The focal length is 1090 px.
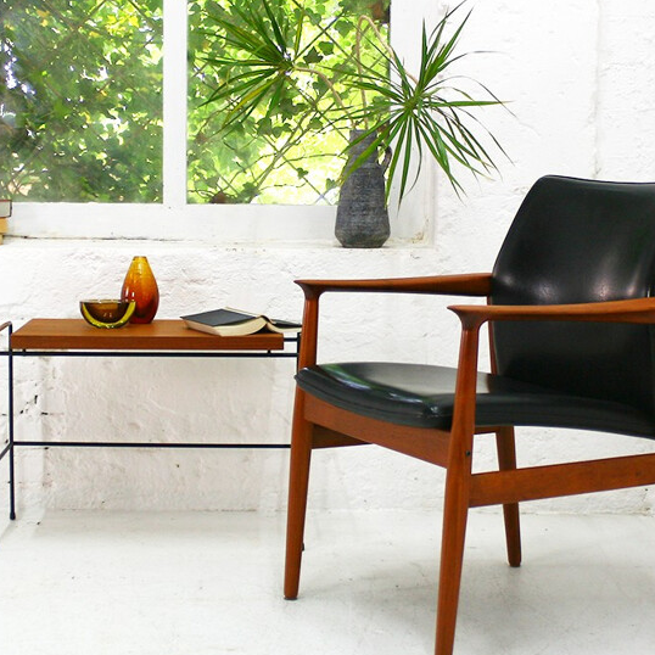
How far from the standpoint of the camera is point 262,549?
2778 mm

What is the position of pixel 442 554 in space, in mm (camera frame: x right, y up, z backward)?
(208, -410, -1992)

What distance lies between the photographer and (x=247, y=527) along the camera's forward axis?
9.73 feet

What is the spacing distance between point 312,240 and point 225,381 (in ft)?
1.65

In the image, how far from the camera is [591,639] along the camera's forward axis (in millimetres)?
2225

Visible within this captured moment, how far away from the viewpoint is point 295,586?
2422 millimetres

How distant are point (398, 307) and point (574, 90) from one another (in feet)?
2.58

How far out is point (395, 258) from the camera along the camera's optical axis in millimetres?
3069

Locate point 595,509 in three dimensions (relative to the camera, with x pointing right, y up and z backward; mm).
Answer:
(767, -519, -3138)

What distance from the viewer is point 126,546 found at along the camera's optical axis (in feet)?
9.17

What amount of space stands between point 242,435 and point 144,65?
1142mm

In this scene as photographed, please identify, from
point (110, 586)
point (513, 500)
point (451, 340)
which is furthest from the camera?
point (451, 340)

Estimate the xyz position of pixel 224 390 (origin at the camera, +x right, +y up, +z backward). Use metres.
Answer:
(-0.29, -0.18, -3.11)

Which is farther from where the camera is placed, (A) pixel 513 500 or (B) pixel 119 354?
(B) pixel 119 354

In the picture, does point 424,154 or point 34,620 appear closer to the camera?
point 34,620

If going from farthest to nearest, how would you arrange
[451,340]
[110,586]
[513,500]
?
1. [451,340]
2. [110,586]
3. [513,500]

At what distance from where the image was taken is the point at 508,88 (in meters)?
3.03

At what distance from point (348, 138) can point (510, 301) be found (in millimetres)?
913

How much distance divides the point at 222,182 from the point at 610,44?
1.19 metres

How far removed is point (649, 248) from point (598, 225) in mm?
207

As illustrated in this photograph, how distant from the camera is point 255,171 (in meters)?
3.27

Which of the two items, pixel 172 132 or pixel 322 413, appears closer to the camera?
pixel 322 413

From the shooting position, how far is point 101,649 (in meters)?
2.14
